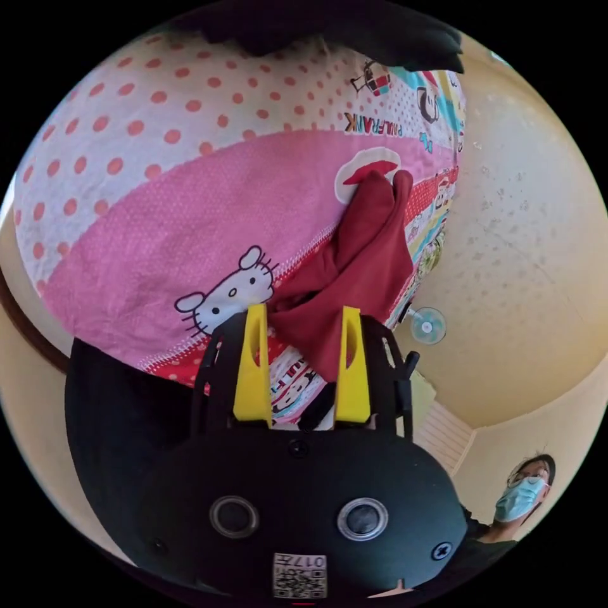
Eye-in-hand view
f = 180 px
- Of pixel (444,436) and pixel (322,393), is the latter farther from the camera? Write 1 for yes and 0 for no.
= 0
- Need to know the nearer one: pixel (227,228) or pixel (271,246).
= pixel (227,228)
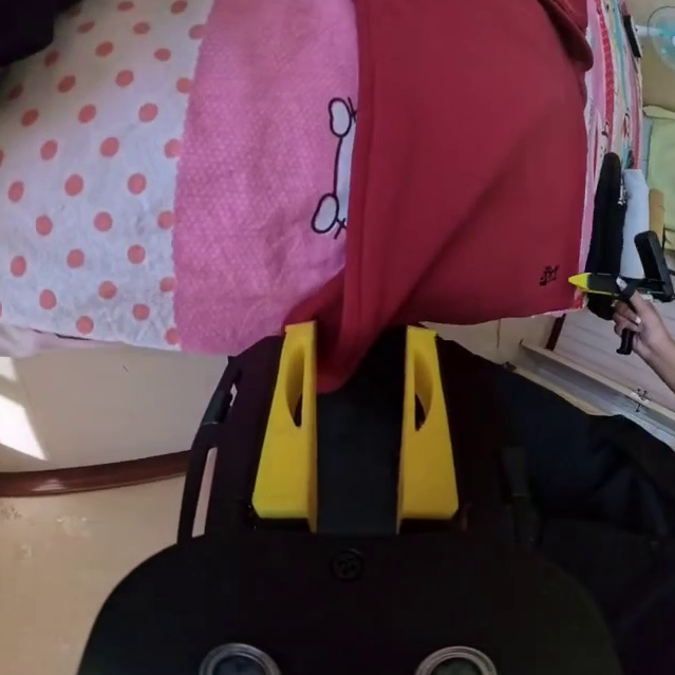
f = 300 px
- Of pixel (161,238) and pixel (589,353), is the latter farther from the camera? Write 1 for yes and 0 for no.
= 1
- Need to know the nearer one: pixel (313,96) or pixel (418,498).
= pixel (418,498)
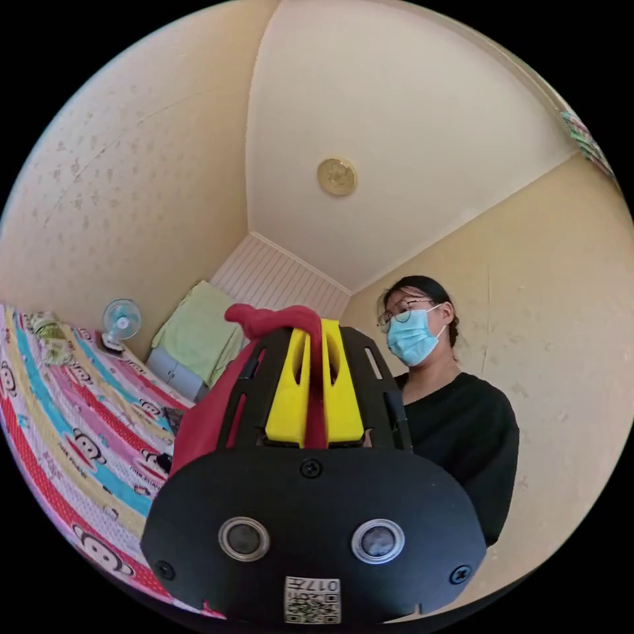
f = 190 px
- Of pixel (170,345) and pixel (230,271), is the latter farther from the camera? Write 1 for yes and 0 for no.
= 1
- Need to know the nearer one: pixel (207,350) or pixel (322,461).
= pixel (322,461)
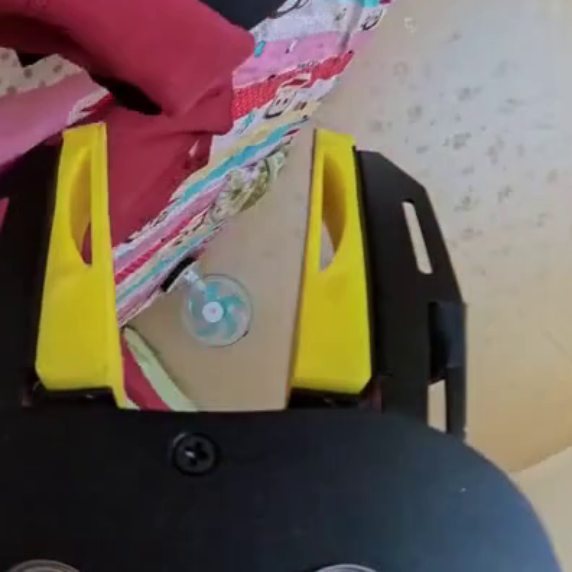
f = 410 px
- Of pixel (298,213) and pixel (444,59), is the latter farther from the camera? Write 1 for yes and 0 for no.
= 0
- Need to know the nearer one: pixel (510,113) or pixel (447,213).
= pixel (510,113)
